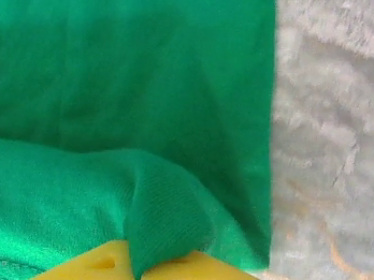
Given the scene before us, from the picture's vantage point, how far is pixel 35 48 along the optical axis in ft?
0.68

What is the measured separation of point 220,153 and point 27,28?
12.0cm

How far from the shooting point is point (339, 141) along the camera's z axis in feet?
0.52

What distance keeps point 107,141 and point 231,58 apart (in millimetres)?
68

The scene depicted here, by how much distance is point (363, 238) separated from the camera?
6.31 inches

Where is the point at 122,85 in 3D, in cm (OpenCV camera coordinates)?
(-3.0, -2.5, 18.9)

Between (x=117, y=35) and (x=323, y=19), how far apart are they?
0.09 meters

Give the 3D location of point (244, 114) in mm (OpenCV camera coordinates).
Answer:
(22, -10, 170)

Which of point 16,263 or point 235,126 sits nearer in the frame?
point 16,263

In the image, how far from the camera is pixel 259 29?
0.538 feet

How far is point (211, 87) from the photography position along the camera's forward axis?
0.566ft

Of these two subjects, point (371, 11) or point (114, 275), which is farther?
point (371, 11)

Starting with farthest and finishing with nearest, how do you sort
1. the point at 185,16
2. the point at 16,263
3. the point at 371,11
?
1. the point at 185,16
2. the point at 371,11
3. the point at 16,263

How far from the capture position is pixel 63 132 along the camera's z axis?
0.659 ft

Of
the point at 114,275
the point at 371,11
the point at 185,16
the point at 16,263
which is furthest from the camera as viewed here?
the point at 185,16

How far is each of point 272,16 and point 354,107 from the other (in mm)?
45

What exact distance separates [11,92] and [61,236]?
12.7 centimetres

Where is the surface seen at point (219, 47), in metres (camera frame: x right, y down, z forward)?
(0.013, -0.037, 0.170)

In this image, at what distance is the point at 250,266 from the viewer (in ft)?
0.57

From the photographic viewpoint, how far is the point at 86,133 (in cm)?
19.6

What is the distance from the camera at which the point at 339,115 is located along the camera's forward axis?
159 mm

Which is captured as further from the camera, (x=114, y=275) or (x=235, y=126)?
(x=235, y=126)

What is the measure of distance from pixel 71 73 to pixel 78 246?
107 mm
